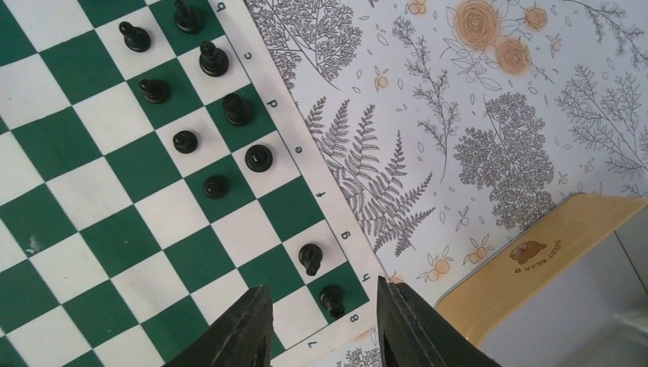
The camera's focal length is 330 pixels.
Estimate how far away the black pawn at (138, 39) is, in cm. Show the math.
Physical span ≈ 1.8 cm
Edges: (120, 32), (149, 44)
Span in the image = sqrt((149 - 120)^2 + (44 - 32)^2) = 31 px
Distance from the camera = focal length * physical span / span in the image = 330 * 1.8 / 31 = 19.2 cm
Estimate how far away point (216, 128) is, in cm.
22.9
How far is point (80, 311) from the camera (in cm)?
21.9
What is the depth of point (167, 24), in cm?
22.0
